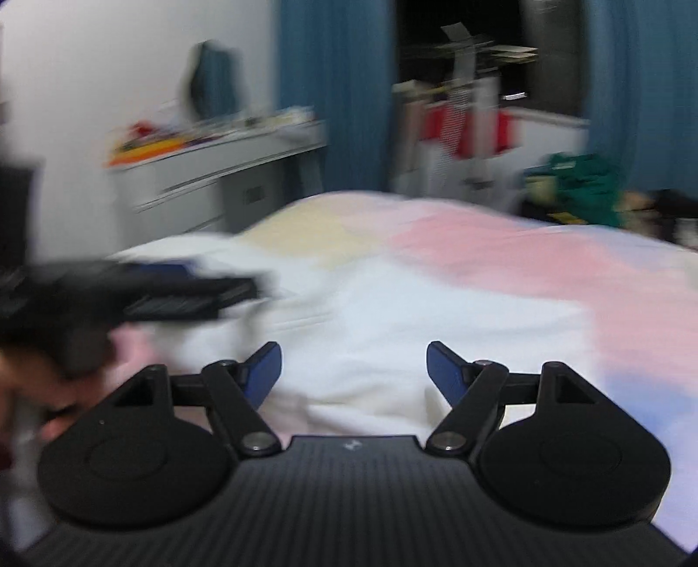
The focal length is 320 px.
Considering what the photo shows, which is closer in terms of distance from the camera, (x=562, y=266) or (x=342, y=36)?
(x=562, y=266)

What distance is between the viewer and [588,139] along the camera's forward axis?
4.225 feet

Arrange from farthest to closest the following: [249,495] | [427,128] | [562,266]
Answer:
[427,128] > [562,266] > [249,495]

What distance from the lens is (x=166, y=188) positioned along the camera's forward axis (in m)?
1.123

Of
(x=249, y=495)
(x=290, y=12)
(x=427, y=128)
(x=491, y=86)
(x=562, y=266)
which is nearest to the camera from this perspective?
(x=249, y=495)

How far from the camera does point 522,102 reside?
1.511 m

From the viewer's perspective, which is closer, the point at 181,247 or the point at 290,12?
the point at 181,247

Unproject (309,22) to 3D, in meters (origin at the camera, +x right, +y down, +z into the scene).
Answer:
(-0.321, -1.712, 1.698)

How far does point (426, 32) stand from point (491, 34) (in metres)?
0.449

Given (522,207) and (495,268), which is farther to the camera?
(522,207)

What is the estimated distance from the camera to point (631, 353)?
27.5cm

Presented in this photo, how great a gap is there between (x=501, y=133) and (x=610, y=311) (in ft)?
3.896

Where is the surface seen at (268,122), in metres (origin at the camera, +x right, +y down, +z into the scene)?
(-0.553, -0.954, 1.816)

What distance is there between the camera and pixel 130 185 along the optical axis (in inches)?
39.26

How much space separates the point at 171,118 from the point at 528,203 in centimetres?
177.1

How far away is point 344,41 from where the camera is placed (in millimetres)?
1678

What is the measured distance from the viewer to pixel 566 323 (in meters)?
0.330

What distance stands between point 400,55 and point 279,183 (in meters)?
1.270

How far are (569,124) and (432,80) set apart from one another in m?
1.182

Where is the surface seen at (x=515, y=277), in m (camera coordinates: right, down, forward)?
(0.240, 0.003, 0.454)

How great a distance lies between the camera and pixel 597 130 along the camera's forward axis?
1.211 metres

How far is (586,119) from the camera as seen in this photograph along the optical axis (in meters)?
1.253

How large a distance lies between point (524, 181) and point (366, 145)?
1004 mm
